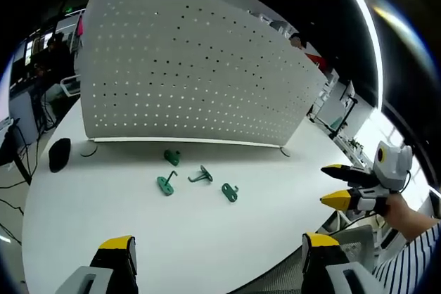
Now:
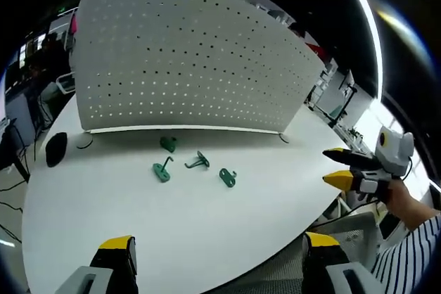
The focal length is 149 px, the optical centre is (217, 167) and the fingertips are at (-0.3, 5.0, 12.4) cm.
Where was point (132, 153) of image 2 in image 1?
[136, 164]
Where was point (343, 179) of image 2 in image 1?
[341, 200]
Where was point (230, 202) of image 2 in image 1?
[231, 216]
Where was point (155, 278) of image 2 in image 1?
[155, 287]
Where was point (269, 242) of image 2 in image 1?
[268, 256]
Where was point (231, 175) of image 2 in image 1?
[233, 190]
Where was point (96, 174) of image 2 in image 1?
[99, 183]
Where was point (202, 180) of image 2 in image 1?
[205, 194]
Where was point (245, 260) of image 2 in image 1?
[245, 273]
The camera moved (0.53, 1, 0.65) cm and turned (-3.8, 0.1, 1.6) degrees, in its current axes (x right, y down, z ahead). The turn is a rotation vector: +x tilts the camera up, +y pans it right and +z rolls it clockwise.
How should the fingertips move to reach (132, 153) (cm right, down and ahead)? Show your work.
In image 1: (136, 164)
Lens distortion: too large to triangulate
Depth by eye ≈ 28.5 cm
Right of the camera ≈ -18.5 cm
Down from the camera ≈ -3.0 cm
Offset = (right, down, depth) − fingertips = (-18.5, -3.0, 28.5) − (-0.3, 5.0, 12.4) = (-18.2, -8.0, 16.1) cm
Between the fingers? no
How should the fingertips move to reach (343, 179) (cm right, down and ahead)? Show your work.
In image 1: (341, 200)
Lens distortion: too large to triangulate
Depth by eye ≈ 15.7 cm
Right of the camera ≈ 18.1 cm
Down from the camera ≈ 1.7 cm
Offset = (right, down, depth) − fingertips = (18.1, 1.7, 15.7) − (-0.3, 5.0, 12.4) = (18.4, -3.3, 3.3) cm
Between the fingers? no
